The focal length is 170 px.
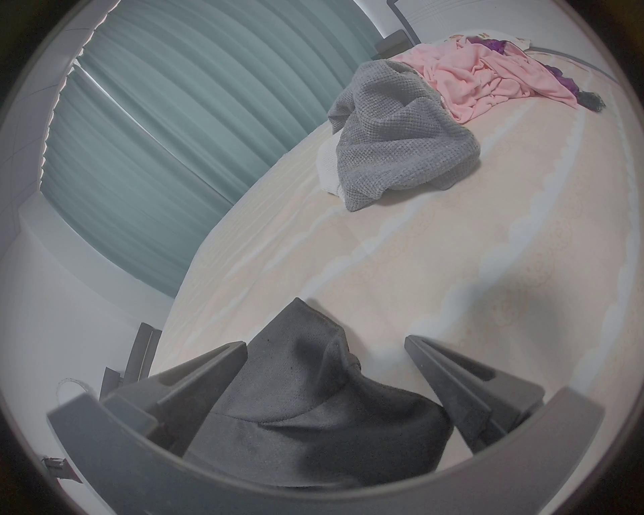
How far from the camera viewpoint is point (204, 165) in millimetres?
1026

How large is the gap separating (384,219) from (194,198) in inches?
61.71

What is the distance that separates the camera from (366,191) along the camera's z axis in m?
0.135

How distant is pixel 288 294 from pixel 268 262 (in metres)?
0.078

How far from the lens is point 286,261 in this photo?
19.6 centimetres

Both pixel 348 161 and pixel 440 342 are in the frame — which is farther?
pixel 348 161

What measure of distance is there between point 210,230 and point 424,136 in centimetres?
169.7

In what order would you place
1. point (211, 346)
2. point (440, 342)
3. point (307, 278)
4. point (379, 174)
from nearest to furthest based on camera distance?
point (440, 342)
point (379, 174)
point (307, 278)
point (211, 346)

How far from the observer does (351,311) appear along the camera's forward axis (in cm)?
11.2

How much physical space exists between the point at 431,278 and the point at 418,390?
60mm

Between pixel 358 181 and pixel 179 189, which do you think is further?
pixel 179 189

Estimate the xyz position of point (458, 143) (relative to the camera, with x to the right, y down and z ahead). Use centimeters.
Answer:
(10.1, -8.5, 9.3)

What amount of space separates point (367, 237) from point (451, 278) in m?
0.073

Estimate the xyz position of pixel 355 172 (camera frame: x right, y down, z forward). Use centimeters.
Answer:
(3.1, -7.8, 14.7)

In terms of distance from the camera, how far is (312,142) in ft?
1.815

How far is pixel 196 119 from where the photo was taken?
804 mm

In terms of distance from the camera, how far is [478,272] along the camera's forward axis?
74 mm

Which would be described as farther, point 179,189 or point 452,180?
point 179,189

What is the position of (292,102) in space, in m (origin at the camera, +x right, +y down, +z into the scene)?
(-0.193, -1.020, 0.898)

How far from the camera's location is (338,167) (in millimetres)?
170

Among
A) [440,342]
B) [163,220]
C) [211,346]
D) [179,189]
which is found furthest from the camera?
[163,220]

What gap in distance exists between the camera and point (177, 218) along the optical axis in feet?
4.085

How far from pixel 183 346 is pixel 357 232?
412mm
